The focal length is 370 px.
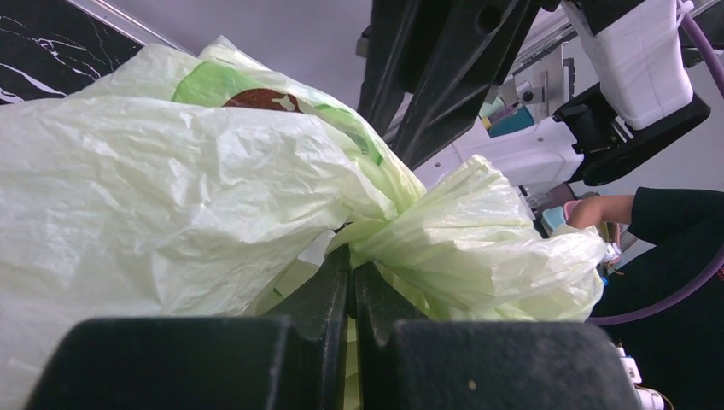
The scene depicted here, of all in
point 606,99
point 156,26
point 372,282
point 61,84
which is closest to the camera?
point 372,282

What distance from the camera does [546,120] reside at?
425 millimetres

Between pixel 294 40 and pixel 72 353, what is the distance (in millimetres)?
592

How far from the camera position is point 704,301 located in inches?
28.96

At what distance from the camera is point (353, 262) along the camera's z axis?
12.0 centimetres

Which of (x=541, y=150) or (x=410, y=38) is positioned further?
(x=541, y=150)

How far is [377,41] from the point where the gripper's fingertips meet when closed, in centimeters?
8.5

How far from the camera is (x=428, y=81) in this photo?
0.144 meters

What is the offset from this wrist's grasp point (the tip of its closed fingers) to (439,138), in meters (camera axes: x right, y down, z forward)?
(0.044, -0.052, 0.033)

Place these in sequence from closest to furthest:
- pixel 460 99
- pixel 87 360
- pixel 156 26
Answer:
pixel 87 360
pixel 460 99
pixel 156 26

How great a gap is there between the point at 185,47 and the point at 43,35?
218 millimetres

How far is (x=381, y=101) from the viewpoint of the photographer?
0.499 ft

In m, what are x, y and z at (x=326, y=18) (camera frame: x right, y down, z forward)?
(-0.042, -0.279, 0.539)

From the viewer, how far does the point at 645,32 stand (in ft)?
0.884

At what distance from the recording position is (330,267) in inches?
4.42

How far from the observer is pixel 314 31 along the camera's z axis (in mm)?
553

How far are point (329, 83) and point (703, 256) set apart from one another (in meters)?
0.841

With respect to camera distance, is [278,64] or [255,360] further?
[278,64]

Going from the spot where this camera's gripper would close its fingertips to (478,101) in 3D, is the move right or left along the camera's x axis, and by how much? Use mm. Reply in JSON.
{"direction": "right", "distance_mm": 64}

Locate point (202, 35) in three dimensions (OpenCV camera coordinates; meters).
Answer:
(-0.209, -0.237, 0.501)

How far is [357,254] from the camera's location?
0.112 metres

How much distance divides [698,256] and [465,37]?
0.940 metres

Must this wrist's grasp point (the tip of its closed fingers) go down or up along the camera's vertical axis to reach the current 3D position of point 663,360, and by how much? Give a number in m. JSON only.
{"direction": "down", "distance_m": 0.299}

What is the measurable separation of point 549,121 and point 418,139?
326 millimetres

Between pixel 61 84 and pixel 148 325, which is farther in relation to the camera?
pixel 61 84

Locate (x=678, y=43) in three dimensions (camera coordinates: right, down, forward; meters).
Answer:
(0.260, -0.132, 0.293)
